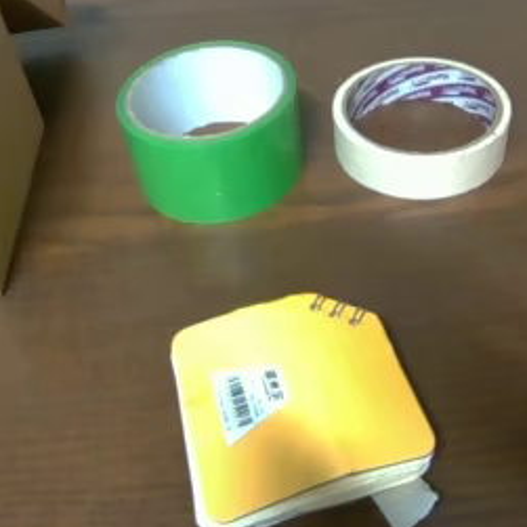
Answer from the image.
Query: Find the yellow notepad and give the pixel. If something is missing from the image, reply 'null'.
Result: x=294, y=414
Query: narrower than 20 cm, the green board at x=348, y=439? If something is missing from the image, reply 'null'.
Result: null
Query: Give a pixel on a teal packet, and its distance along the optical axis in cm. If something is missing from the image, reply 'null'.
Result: null
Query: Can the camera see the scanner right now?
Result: No.
